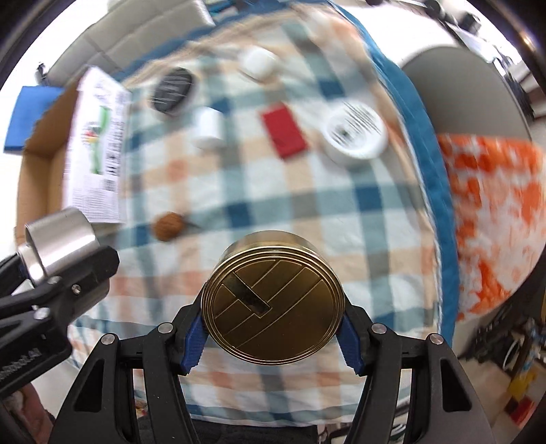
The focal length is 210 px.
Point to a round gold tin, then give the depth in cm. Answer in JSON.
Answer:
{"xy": [273, 301], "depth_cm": 8.7}

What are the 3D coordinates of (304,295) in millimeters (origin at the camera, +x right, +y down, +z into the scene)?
(15, 27, 87)

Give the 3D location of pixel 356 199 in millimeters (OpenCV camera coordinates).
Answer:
(91, -34, 207)

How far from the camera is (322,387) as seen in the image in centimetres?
21.0

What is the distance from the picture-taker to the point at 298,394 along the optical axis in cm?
21.4

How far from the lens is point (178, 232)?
0.230m

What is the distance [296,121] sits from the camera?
217 mm

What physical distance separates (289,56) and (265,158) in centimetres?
15.3

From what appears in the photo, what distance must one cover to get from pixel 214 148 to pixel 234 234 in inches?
4.18

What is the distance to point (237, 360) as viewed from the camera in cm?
22.6

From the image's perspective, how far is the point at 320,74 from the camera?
203 mm

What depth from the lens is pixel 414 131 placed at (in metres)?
0.167

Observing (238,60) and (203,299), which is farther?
(238,60)

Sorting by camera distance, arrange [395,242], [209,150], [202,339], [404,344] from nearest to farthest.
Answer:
[404,344] < [202,339] < [395,242] < [209,150]

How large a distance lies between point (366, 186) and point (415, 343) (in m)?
0.176

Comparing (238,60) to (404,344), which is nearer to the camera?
(404,344)

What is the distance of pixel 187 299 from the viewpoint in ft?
0.774

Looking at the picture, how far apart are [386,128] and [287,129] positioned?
110 mm
